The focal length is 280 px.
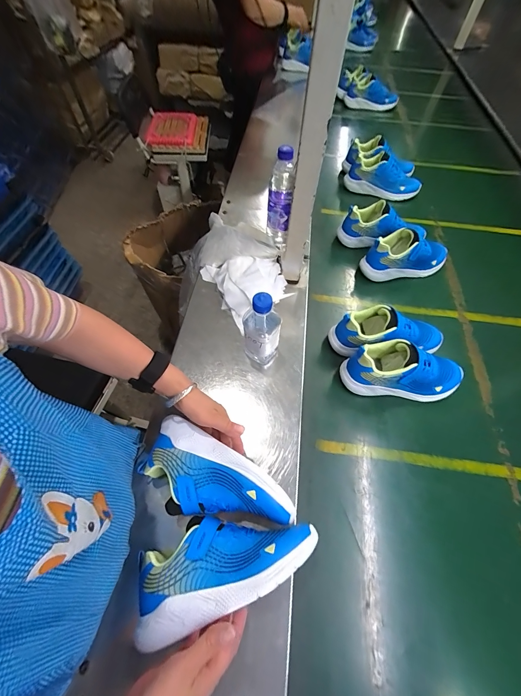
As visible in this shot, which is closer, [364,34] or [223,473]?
[223,473]

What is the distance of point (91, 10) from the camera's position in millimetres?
1644

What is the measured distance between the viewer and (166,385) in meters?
0.38

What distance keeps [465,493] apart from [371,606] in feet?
0.78

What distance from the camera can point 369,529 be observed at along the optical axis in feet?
1.47

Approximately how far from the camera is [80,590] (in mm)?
303

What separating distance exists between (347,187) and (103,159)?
1.90m

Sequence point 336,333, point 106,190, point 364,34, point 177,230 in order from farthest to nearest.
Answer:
point 106,190 → point 364,34 → point 177,230 → point 336,333

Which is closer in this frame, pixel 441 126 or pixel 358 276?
pixel 358 276

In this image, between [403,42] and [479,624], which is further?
[403,42]

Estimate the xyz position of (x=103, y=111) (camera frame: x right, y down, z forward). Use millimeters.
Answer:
(-1147, -1726, 2066)

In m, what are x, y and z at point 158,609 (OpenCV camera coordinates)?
(-0.117, 0.299, 0.323)

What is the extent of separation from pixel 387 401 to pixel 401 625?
1.083 ft

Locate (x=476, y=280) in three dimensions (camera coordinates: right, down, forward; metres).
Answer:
(0.756, -0.236, 0.986)

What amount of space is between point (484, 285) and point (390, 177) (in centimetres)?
50.0

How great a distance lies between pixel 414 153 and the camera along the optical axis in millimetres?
1152

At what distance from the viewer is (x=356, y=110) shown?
3.978ft

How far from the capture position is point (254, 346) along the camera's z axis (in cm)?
51.3

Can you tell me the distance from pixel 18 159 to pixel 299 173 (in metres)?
1.76

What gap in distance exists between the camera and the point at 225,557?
345 millimetres

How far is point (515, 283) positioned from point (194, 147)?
145.9 centimetres

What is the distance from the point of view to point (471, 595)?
16.22 inches

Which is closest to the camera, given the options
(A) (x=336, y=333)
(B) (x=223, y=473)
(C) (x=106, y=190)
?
(B) (x=223, y=473)
